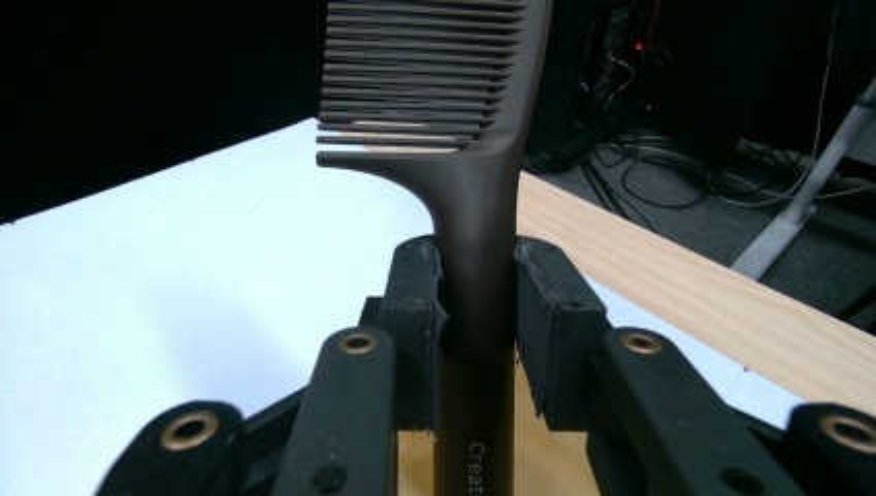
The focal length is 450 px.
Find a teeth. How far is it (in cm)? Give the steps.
Location: (418, 54)
Edges: (325, 75), (507, 75)
Apparent span = 507 - 325 = 182 px
True span ≈ 3.8 cm
Distance = focal length · true span / apparent span = 450 · 3.8 / 182 = 9.4 cm
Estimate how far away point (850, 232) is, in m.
1.333
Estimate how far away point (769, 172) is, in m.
1.544
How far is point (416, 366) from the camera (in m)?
0.076
